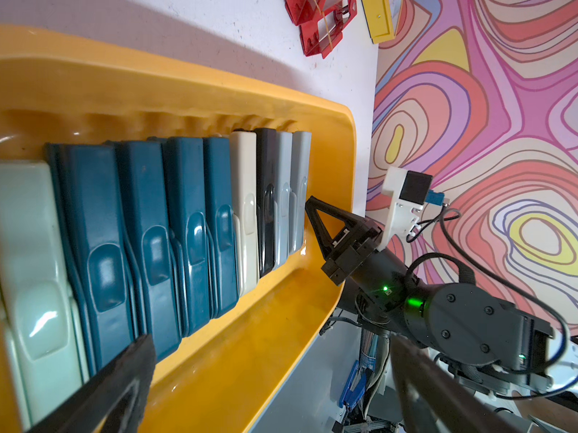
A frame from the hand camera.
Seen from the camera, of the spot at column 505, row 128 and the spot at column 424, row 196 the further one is the spot at column 505, row 128.
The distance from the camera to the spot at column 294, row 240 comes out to 0.290 metres.
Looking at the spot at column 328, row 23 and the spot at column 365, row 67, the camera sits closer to the spot at column 328, row 23.
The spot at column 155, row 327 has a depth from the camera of 0.150 metres.
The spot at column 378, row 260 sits 0.288 metres from the camera.
